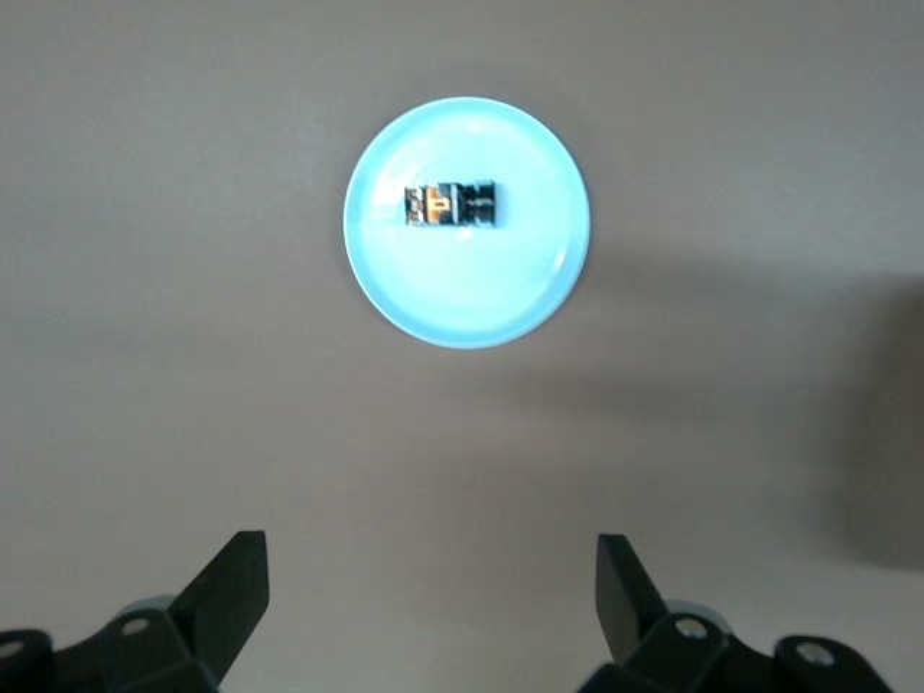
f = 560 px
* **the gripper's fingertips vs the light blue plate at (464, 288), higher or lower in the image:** Lower
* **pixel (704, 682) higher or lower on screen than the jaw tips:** Lower
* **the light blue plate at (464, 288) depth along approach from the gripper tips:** 0.29 m
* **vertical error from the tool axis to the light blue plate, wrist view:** Up: 0.09 m
